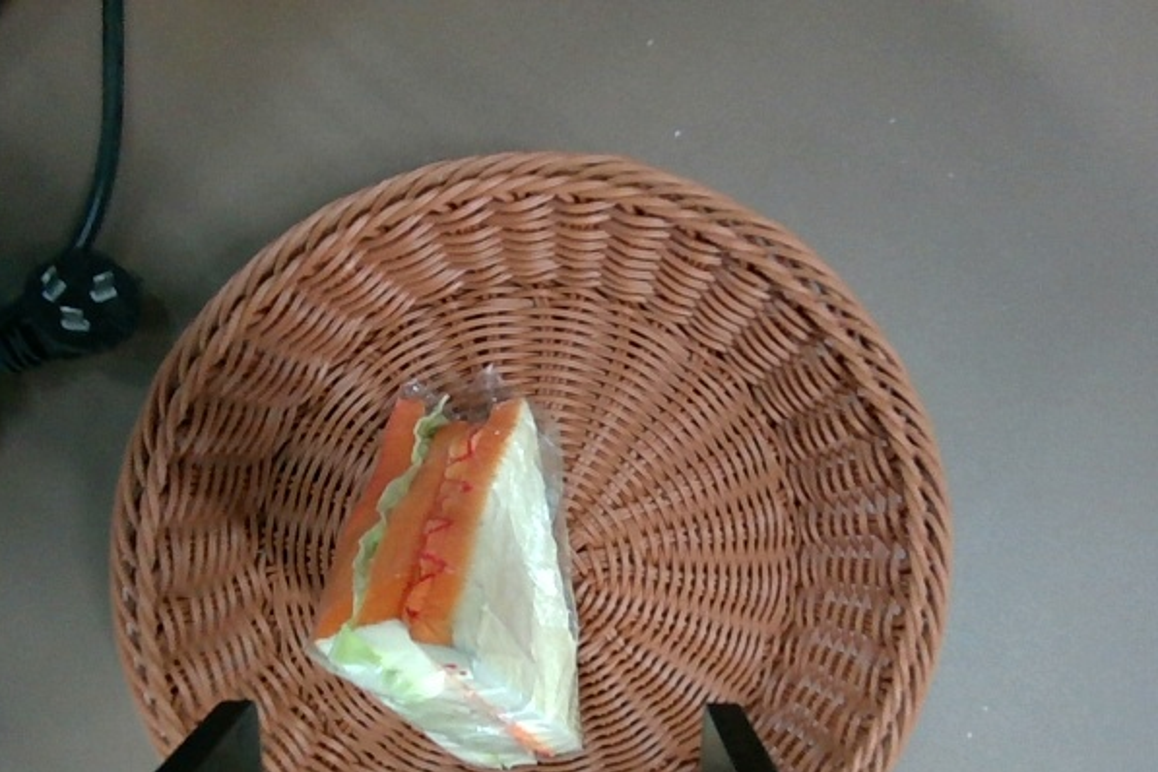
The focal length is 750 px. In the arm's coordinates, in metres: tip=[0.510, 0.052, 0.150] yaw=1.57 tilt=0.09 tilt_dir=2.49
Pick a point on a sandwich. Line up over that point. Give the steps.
Sandwich: pixel (456, 584)
Spot straight below the gripper: (488, 667)
Error right in the picture: about -0.008 m
Error up in the picture: about 0.022 m
Picture right, in the arm's axes = (cos(yaw), sin(yaw)) = (cos(1.57), sin(1.57)) = (0.001, 1.000)
Picture up, in the arm's axes = (-sin(yaw), cos(yaw)) = (-1.000, 0.001)
Move = error right * picture right + error up * picture up = -0.008 * (0.001, 1.000) + 0.022 * (-1.000, 0.001) = (-0.022, -0.008) m
Goal = tip + move = (0.510, 0.052) + (-0.022, -0.008) = (0.488, 0.044) m
Length of the move = sqrt((-0.022)^2 + (-0.008)^2) = 0.023 m
Already lined up (within 0.02 m)? 0.023 >= 0.02, so no
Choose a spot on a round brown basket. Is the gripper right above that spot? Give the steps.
Round brown basket: pixel (771, 388)
Spot straight below the gripper: (488, 667)
Error right in the picture: about 0.110 m
Error up in the picture: about 0.072 m
Picture right, in the arm's axes = (cos(yaw), sin(yaw)) = (cos(1.57), sin(1.57)) = (0.001, 1.000)
Picture up, in the arm's axes = (-sin(yaw), cos(yaw)) = (-1.000, 0.001)
Move = error right * picture right + error up * picture up = 0.110 * (0.001, 1.000) + 0.072 * (-1.000, 0.001) = (-0.072, 0.110) m
Goal = tip + move = (0.510, 0.052) + (-0.072, 0.110) = (0.438, 0.162) m
Length of the move = sqrt((-0.072)^2 + 0.110^2) = 0.131 m
Lined up (within 0.02 m)? 0.131 >= 0.02, so no
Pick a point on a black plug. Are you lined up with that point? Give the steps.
Black plug: pixel (78, 303)
Spot straight below the gripper: (488, 667)
Error right in the picture: about -0.146 m
Error up in the picture: about 0.105 m
Picture right, in the arm's axes = (cos(yaw), sin(yaw)) = (cos(1.57), sin(1.57)) = (0.001, 1.000)
Picture up, in the arm's axes = (-sin(yaw), cos(yaw)) = (-1.000, 0.001)
Move = error right * picture right + error up * picture up = -0.146 * (0.001, 1.000) + 0.105 * (-1.000, 0.001) = (-0.105, -0.146) m
Goal = tip + move = (0.510, 0.052) + (-0.105, -0.146) = (0.405, -0.094) m
Length of the move = sqrt((-0.105)^2 + (-0.146)^2) = 0.180 m
Lined up (within 0.02 m)? 0.180 >= 0.02, so no
